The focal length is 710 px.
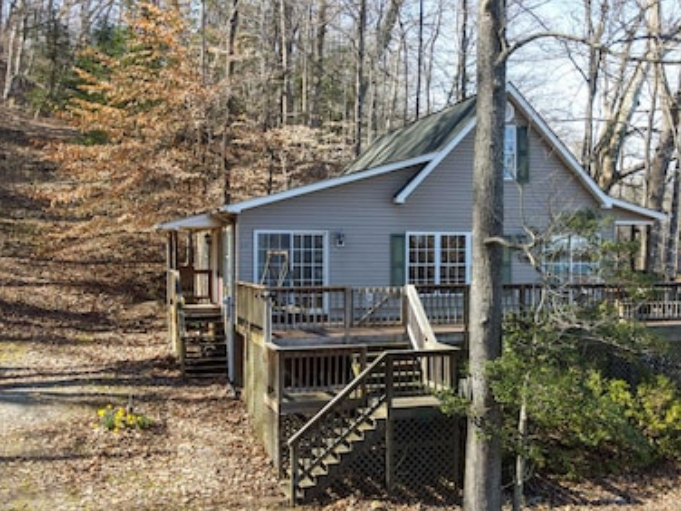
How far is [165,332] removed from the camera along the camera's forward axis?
66.3 feet

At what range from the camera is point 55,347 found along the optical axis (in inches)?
666

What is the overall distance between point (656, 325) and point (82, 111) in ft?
56.3

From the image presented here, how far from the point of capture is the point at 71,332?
60.9 ft

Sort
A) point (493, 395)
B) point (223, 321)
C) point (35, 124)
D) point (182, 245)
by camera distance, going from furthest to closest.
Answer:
point (35, 124), point (182, 245), point (223, 321), point (493, 395)

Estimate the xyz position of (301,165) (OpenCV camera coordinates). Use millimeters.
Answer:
(-1156, -2771, 22531)

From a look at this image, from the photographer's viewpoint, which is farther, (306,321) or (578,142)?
(578,142)

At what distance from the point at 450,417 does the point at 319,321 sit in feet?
12.2

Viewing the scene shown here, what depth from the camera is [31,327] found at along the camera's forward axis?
18.4 metres

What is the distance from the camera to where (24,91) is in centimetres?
4080

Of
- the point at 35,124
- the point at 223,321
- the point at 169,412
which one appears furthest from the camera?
the point at 35,124

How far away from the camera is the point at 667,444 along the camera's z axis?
11.5m

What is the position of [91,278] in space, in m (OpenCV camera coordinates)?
(-7.94, 0.76, 23.93)

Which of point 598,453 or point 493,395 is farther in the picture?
point 598,453

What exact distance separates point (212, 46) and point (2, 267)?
30.2ft

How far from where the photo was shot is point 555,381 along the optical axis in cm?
778

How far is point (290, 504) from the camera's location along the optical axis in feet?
31.1

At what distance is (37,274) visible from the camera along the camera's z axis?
2276cm

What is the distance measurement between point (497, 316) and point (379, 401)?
9.28 feet

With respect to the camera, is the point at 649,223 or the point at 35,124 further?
the point at 35,124

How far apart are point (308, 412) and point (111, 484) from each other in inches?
109

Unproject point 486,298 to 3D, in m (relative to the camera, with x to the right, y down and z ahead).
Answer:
(1.75, 0.51, 8.35)

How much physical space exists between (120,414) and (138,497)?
272 centimetres
